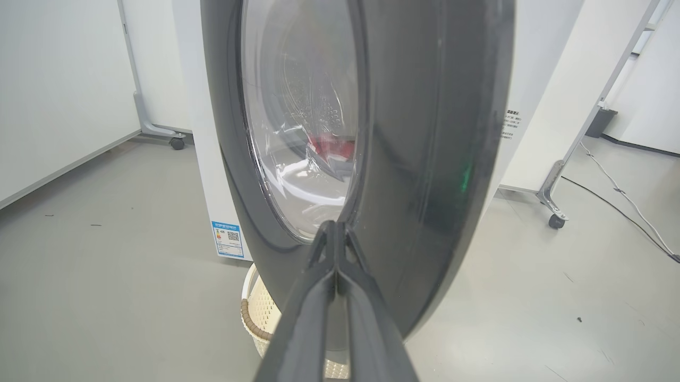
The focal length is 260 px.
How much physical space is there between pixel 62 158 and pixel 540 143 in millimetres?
1644

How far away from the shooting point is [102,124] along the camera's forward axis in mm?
901

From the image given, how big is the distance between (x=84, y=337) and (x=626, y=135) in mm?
3337

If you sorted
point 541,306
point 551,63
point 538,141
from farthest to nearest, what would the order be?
point 538,141 → point 541,306 → point 551,63

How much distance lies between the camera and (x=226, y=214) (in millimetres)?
545

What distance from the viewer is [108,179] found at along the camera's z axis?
0.849m

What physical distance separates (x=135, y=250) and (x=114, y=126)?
62.8 cm

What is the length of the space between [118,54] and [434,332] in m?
1.336

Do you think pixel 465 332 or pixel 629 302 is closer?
pixel 465 332

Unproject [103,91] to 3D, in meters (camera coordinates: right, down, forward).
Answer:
(-0.834, -0.397, 0.873)

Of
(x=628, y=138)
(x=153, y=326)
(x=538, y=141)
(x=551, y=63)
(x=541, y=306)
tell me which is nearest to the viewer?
(x=551, y=63)

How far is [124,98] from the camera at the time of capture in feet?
3.166

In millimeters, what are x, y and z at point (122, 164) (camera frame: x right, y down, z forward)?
(-807, -147, 936)

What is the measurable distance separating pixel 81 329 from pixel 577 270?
1.235 metres

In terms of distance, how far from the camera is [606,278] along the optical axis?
0.742 meters

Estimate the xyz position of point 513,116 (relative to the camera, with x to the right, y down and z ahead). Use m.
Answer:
(0.261, -0.132, 0.386)

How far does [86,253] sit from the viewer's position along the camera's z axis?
1.947 ft

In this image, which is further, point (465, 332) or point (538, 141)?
point (538, 141)

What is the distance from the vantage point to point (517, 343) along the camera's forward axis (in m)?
0.547

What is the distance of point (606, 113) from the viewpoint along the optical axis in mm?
2046

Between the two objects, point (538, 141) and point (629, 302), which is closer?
point (629, 302)

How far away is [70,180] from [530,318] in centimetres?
140.9

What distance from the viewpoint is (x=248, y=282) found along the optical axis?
0.428 m
